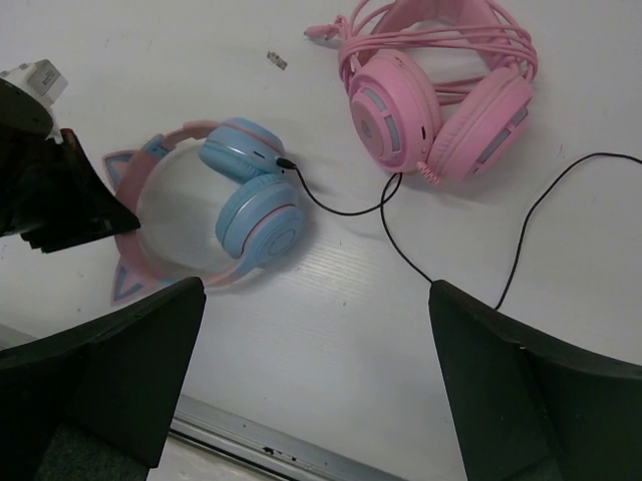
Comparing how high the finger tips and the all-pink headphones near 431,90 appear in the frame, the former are lower.
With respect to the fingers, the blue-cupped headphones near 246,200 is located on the left.
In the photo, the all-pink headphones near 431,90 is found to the right of the gripper.
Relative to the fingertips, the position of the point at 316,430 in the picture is lower.
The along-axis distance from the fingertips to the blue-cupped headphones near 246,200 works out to 16.5 cm.
